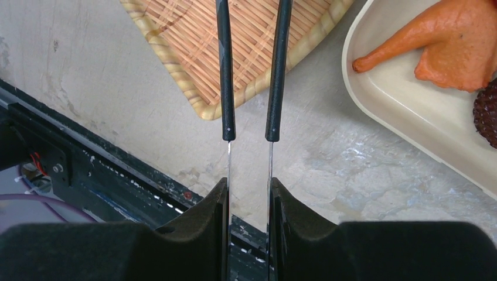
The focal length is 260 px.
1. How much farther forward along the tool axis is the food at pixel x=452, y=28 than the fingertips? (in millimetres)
45 millimetres.
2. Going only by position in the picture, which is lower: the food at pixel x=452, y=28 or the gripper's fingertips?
The gripper's fingertips.
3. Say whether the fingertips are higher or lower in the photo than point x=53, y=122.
Lower.
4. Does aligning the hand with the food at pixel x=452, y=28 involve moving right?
Yes.
